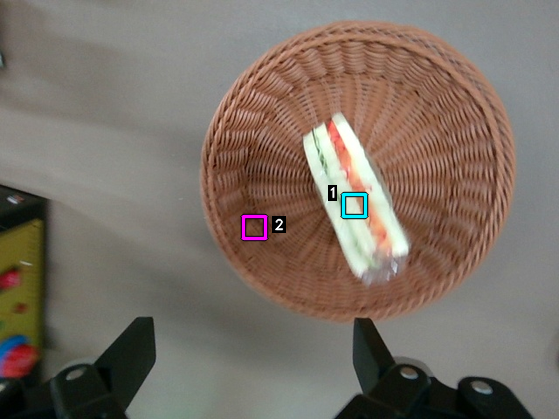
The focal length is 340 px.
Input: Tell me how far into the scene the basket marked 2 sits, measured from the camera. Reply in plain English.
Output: In camera coordinates, the basket marked 2 has a depth of 0.392 metres.
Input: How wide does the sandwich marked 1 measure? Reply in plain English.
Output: The true width of the sandwich marked 1 is 0.053 metres.
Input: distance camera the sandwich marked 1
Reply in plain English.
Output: The depth of the sandwich marked 1 is 0.278 metres.
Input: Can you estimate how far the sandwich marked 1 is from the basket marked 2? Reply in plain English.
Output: The vector from the basket marked 2 to the sandwich marked 1 has a length of 0.147 metres.
